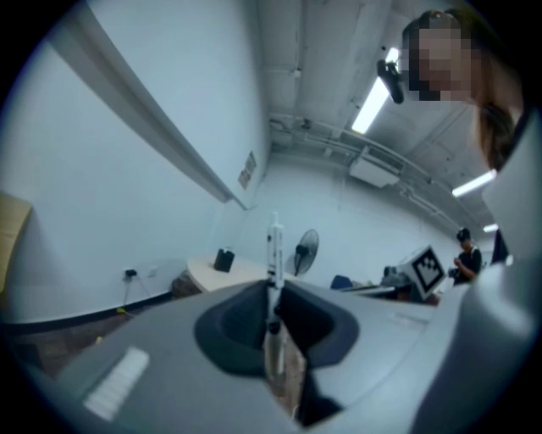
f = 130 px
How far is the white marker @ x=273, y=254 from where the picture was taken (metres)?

0.103 m

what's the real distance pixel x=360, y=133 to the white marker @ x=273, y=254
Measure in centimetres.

254.8 cm

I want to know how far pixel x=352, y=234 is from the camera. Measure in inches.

89.7 in

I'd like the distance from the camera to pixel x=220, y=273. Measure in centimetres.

65.7 cm

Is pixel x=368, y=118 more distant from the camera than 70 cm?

Yes

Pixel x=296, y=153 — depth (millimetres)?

2643 mm

